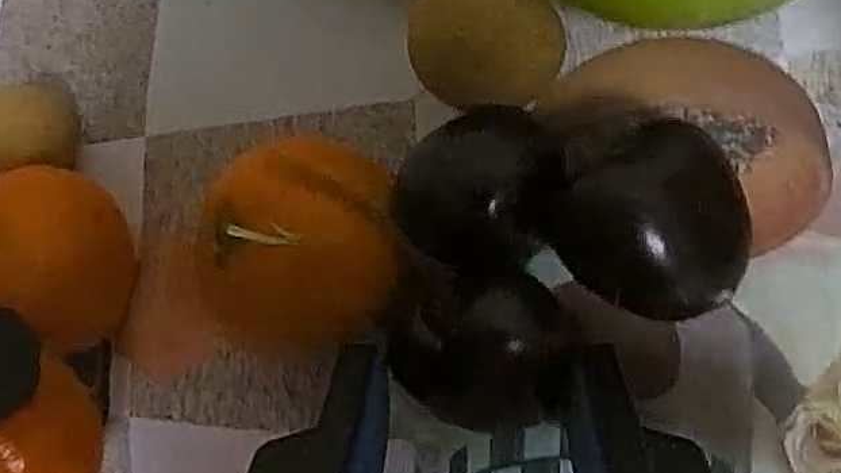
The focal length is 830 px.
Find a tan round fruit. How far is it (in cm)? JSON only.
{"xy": [484, 37], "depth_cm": 12.5}
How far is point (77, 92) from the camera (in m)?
0.188
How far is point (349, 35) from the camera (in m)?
0.161
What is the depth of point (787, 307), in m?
0.120
